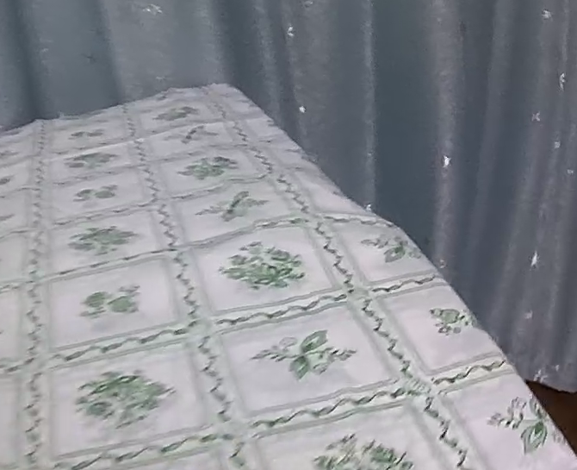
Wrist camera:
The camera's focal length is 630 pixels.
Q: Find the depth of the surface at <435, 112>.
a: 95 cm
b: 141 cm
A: a
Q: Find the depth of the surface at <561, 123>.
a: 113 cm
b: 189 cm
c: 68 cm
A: a
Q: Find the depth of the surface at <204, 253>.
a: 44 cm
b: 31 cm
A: a
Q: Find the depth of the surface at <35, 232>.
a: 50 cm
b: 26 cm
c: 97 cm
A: a
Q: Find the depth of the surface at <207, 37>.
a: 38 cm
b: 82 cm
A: b
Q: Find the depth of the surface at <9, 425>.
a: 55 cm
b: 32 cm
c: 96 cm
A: b
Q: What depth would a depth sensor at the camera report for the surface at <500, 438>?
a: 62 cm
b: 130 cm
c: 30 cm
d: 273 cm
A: c
